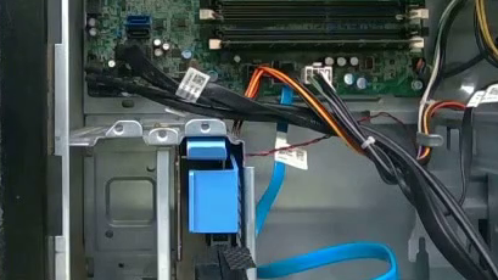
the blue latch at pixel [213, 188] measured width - 2.1 cm
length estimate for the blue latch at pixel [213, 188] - 4.0 cm
